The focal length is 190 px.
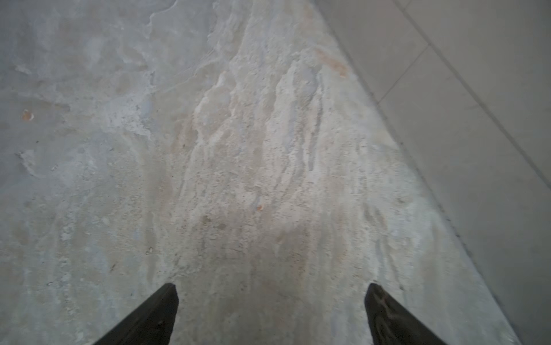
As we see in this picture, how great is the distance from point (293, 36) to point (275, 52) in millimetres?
46

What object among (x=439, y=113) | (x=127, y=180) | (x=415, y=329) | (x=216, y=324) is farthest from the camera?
(x=439, y=113)

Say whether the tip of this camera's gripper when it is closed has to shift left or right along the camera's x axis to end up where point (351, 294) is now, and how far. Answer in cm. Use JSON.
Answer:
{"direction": "right", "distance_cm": 6.8}

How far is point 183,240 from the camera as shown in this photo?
144 mm

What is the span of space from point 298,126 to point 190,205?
0.429 feet

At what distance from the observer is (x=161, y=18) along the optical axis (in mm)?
234

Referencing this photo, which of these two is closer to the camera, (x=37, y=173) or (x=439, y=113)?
(x=37, y=173)

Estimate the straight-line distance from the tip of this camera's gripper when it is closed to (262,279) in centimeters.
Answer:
5.1

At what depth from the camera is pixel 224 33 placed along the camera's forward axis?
0.243m

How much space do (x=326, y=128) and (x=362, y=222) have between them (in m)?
0.099

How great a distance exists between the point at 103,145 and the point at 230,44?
17.6 centimetres

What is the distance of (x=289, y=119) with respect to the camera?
20.8 cm

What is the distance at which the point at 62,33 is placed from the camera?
19.9 cm

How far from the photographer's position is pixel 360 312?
0.147 metres

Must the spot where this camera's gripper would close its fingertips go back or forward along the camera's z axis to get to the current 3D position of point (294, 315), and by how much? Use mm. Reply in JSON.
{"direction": "forward", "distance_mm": 44}

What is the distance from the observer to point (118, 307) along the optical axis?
0.402ft

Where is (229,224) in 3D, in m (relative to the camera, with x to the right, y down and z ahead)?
(-0.029, 0.029, 0.155)

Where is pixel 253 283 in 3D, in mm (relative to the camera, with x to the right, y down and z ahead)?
(-8, 66, 141)

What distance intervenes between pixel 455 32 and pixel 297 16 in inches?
7.63

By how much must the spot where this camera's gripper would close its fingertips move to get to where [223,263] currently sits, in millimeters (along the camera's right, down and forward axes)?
(-30, 3, 49)

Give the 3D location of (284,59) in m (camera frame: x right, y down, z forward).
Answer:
(0.024, -0.149, 0.245)

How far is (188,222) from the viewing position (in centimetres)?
15.0

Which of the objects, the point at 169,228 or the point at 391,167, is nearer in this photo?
the point at 169,228

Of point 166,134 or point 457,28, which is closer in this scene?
point 166,134

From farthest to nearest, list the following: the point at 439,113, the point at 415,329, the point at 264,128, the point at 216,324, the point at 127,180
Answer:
the point at 439,113 → the point at 264,128 → the point at 127,180 → the point at 216,324 → the point at 415,329

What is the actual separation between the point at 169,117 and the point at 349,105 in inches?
7.93

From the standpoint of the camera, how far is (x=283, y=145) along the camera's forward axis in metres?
0.194
